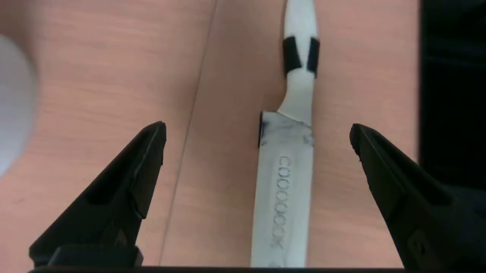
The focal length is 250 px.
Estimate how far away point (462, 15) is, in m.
0.240
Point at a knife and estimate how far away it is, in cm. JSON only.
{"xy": [284, 177], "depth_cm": 19.3}
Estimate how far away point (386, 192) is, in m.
0.094
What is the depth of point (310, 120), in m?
0.208
